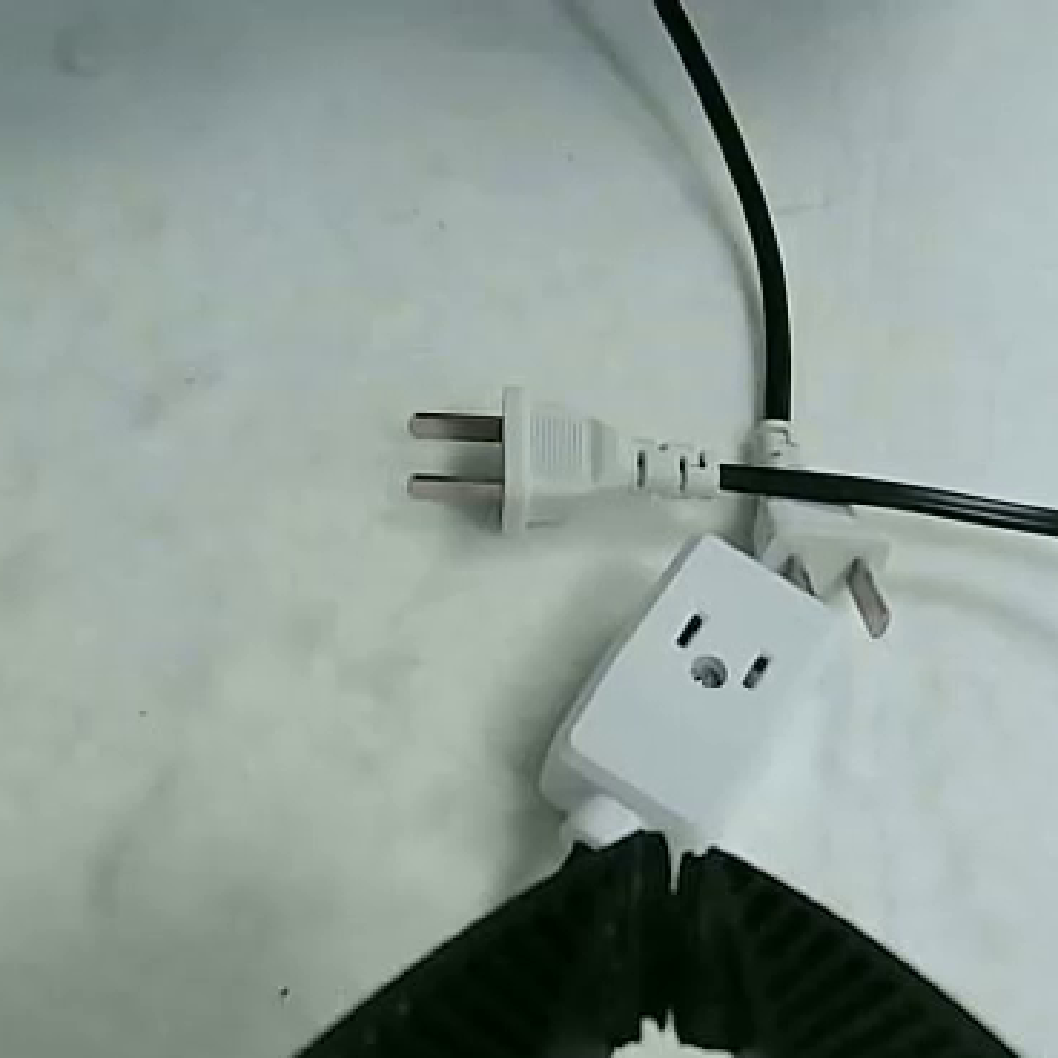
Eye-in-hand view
Estimate the white rectangular plastic socket block located at column 695, row 689's real width, not how big it looks in the image.
Answer:
3.2cm
Based on this photo, what's the distance between the white rectangular plastic socket block located at column 695, row 689 and the white table located at column 150, row 746?
Answer:
8.8cm
